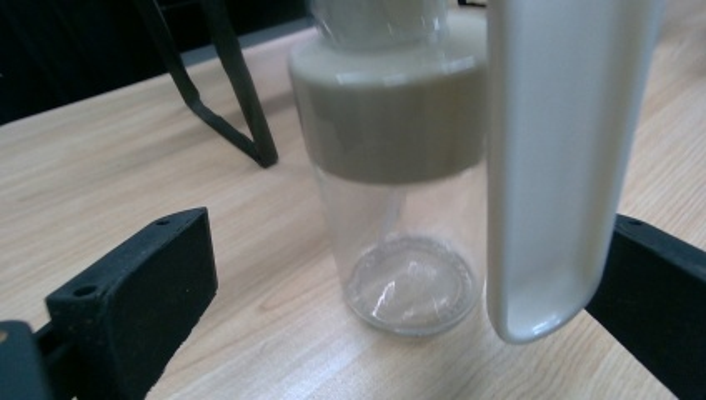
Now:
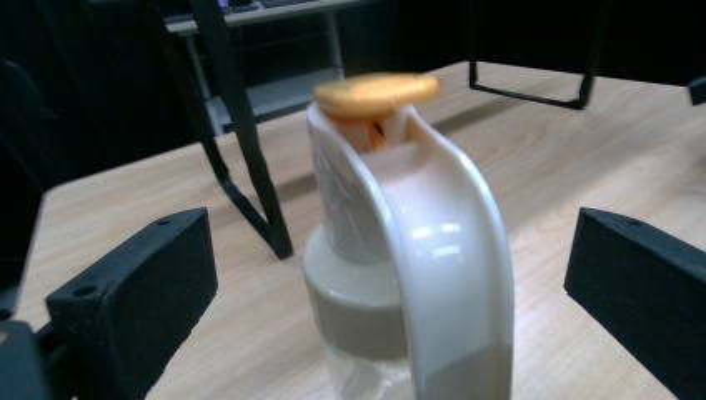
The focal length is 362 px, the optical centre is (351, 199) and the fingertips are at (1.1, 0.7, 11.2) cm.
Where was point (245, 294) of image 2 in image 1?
[225, 203]
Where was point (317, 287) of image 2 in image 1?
[313, 79]
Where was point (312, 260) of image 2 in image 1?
[301, 54]
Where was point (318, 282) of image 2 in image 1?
[316, 73]
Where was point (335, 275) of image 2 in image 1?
[339, 61]
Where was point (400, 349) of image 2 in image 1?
[435, 164]
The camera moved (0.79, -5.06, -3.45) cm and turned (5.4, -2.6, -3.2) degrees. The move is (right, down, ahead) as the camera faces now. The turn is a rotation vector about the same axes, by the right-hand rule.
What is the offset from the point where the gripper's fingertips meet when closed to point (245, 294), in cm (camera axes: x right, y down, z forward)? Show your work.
Same point in image 1: (225, 203)
Lens distortion: small
Corrected for the turn = (225, 203) rotated by (-5.4, 2.6, 3.2) degrees = (242, 230)
Disparity in y = 230 − 294 = -64 px
Pixels from centre = 230 − 199 = 31 px
Depth = (focal length × move down − pixels from centre × move ahead) ÷ disparity = (362 × (-5.06) − 31 × (-3.45)) ÷ (-64) = (-1831.72 − (-106.95)) ÷ (-64) = -1724.77 ÷ (-64) = 26.9 cm
Right of the camera = (x − centre x) × depth ÷ focal length = (245 − 351) × 26.9 ÷ 362 = -7.9 cm
Down from the camera = (y − centre y) × depth ÷ focal length = (294 − 199) × 26.9 ÷ 362 = 7.1 cm
From the fingertips = (right, down, depth) − fingertips = (-7.9, 7.1, 26.9) − (1.1, 0.7, 11.2) = (-9.0, 6.4, 15.7) cm
Between the fingers? no
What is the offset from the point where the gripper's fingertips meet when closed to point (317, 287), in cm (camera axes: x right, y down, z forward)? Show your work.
Same point in image 1: (313, 79)
Lens distortion: small
Corrected for the turn = (313, 79) rotated by (-5.4, 2.6, 3.2) degrees = (336, 115)
Disparity in y = 115 − 287 = -172 px
Pixels from centre = 115 − 199 = -84 px
Depth = (focal length × move down − pixels from centre × move ahead) ÷ disparity = (362 × (-5.06) − (-84) × (-3.45)) ÷ (-172) = (-1831.72 − 289.8) ÷ (-172) = -2121.52 ÷ (-172) = 12.3 cm
Right of the camera = (x − centre x) × depth ÷ focal length = (317 − 351) × 12.3 ÷ 362 = -1.2 cm
Down from the camera = (y − centre y) × depth ÷ focal length = (287 − 199) × 12.3 ÷ 362 = 3.0 cm
From the fingertips = (right, down, depth) − fingertips = (-1.2, 3.0, 12.3) − (1.1, 0.7, 11.2) = (-2.3, 2.3, 1.1) cm
Between the fingers? no
